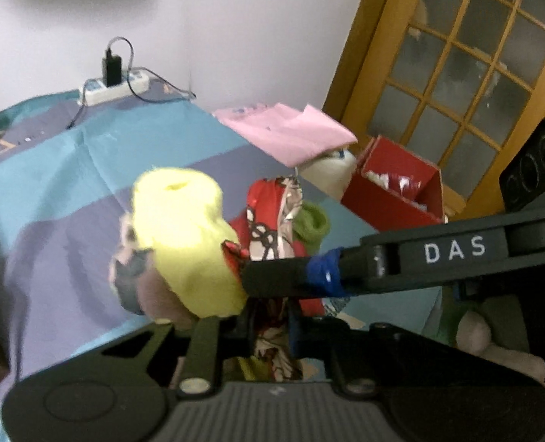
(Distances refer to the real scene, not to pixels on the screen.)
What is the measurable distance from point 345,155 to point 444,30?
0.879 m

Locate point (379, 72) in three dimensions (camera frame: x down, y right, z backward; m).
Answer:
(-0.735, 0.518, -1.187)

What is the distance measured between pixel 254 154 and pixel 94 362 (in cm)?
41.4

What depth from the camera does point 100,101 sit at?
0.474 metres

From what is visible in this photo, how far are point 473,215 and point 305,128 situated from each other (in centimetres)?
103.3

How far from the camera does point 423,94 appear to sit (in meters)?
1.104

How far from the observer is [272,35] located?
81.3 cm

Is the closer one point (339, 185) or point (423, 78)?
point (339, 185)

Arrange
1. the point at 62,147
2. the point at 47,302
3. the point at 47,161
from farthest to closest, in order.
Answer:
the point at 62,147, the point at 47,161, the point at 47,302

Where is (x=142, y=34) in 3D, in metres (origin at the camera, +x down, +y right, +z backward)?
(-0.450, -0.311, -0.519)

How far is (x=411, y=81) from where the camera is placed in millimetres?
1115

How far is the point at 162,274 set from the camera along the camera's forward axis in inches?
6.35

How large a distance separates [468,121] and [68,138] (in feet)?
4.671

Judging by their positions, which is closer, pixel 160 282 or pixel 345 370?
pixel 345 370

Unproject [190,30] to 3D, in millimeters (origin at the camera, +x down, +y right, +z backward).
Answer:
(-506, -219, -605)

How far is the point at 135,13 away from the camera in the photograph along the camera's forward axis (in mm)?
464

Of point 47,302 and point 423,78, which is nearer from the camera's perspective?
point 47,302

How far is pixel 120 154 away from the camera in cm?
36.9

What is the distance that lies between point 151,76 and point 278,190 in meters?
0.634

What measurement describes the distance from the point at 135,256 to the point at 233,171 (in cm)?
23.3

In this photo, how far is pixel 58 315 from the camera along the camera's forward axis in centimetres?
18.8

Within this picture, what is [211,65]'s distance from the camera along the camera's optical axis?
2.428 ft

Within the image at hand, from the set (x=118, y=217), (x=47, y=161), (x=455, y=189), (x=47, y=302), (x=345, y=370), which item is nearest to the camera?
(x=345, y=370)
